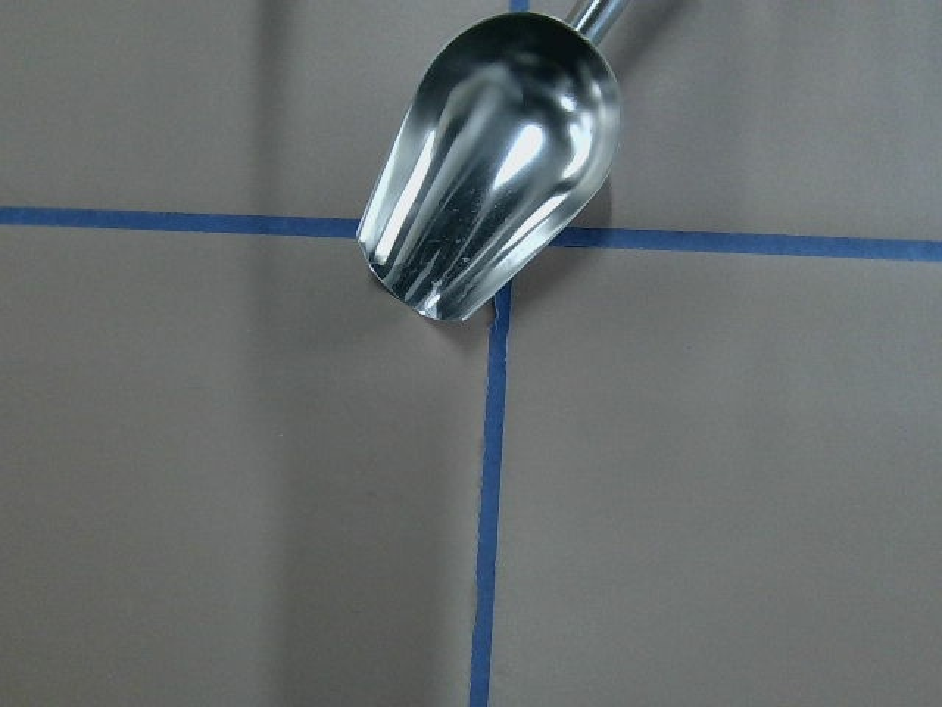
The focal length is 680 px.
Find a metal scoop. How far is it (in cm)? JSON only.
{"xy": [493, 164], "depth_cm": 32.5}
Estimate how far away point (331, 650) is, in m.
0.357
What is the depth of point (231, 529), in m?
0.362
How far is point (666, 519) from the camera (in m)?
0.341
